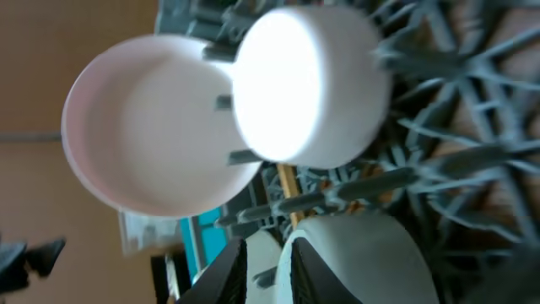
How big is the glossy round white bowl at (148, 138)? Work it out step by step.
Actual size: about 17.0 cm
Edge pixels: (127, 41), (179, 216)
Apparent size = sqrt((179 - 127)^2 + (216 - 41)^2) = 183 px
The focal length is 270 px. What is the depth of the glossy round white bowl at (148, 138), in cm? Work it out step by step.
Depth = focal length * actual size / apparent size = 270 * 17.0 / 183 = 25.1 cm
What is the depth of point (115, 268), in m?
1.026
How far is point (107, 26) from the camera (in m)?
0.513
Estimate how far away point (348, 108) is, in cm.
14.5
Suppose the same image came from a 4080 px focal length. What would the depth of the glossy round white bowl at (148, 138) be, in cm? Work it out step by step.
Depth = focal length * actual size / apparent size = 4080 * 17.0 / 183 = 379.0 cm
